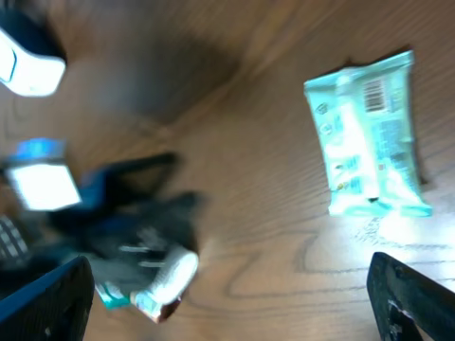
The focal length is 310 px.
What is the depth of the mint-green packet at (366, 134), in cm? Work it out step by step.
Physical span ≈ 13.6 cm
Edge pixels: (358, 68), (376, 215)
Span in the image = √((376 − 358)² + (215 − 68)²) = 148 px
Depth = focal length × physical span / span in the image = 310 × 13.6 / 148 = 28.5 cm
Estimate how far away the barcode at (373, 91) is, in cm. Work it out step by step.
Physical span ≈ 2.5 cm
Edge pixels: (372, 80), (376, 110)
Span in the image = √((376 − 372)² + (110 − 80)²) = 30 px
Depth = focal length × physical span / span in the image = 310 × 2.5 / 30 = 25.8 cm
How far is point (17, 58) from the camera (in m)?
0.433
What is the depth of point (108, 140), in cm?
48.7
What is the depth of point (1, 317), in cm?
6.1
